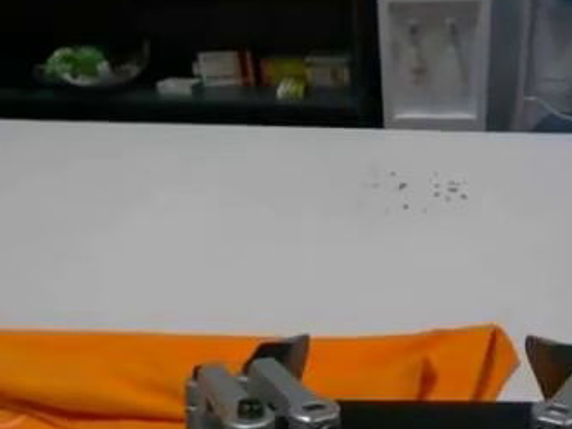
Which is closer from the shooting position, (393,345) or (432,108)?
(393,345)

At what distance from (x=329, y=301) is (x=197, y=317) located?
4.27 inches

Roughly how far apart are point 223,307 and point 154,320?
0.06m

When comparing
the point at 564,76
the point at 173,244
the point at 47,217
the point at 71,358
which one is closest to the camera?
the point at 71,358

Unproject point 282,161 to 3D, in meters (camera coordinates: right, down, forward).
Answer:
(-0.001, -0.064, 0.709)

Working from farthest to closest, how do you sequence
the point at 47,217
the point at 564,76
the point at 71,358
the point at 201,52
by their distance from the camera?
the point at 201,52 > the point at 564,76 > the point at 47,217 > the point at 71,358

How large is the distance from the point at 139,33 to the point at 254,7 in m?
0.46

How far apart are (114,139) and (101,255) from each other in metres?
0.28

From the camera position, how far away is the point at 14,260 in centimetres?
60.2

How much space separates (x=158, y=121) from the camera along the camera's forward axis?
2033mm

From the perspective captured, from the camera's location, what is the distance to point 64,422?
16.22 inches

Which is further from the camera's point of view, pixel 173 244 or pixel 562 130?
pixel 562 130

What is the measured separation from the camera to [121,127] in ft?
2.83

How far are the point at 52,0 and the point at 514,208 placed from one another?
2.09 metres

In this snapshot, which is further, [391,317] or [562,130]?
[562,130]

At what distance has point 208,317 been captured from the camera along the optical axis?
486 mm

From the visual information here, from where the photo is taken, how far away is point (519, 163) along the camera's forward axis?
62.6cm

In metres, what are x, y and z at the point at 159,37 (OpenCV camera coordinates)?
(-0.436, -0.633, 2.150)

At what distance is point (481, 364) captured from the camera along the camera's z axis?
1.251ft

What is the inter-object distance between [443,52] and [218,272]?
1.23 metres

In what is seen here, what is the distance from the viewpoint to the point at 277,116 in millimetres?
1874

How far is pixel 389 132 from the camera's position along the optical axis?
738 millimetres

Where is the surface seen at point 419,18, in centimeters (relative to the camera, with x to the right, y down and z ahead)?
(36.0, -52.9, 149.8)
